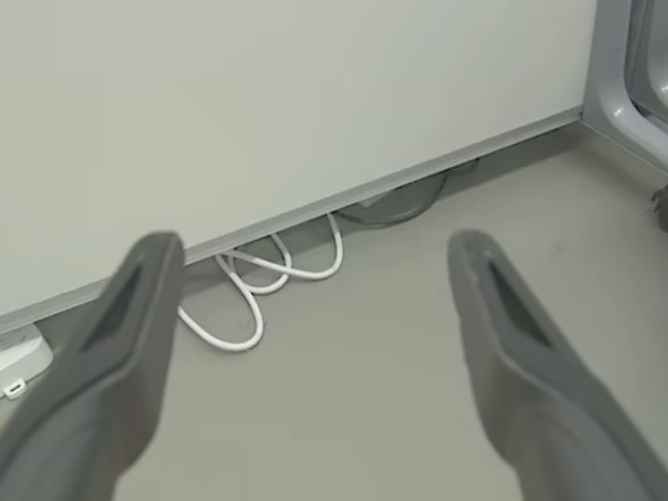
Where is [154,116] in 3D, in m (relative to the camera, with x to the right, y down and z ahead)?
(-0.154, -0.116, 0.593)

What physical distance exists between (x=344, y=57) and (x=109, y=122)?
8.53 inches

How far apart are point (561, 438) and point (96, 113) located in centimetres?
56.0

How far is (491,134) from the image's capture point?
77.7 centimetres

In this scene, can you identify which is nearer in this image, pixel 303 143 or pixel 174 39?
pixel 174 39

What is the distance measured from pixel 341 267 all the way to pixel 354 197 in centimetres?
8.0

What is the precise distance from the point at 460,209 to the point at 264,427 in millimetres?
350

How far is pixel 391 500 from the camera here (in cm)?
57.2

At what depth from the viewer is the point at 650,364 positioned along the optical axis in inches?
25.12

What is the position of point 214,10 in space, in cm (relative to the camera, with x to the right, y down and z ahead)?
(-9.8, -19.6, 55.8)

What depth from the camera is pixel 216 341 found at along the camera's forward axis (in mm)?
706

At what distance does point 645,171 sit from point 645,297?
0.687 ft

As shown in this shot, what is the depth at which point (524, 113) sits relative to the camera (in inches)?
30.54

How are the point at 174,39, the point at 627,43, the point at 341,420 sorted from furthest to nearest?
the point at 627,43 → the point at 341,420 → the point at 174,39

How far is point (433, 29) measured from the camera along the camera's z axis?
65.6cm

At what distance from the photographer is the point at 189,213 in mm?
668

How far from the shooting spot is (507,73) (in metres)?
0.729

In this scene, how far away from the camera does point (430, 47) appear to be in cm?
66.7

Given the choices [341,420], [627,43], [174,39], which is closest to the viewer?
[174,39]

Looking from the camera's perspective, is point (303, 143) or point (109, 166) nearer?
point (109, 166)

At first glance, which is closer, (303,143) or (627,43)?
(303,143)

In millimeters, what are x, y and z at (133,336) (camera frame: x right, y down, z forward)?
(-26, 11, 90)

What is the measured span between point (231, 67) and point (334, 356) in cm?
28.7
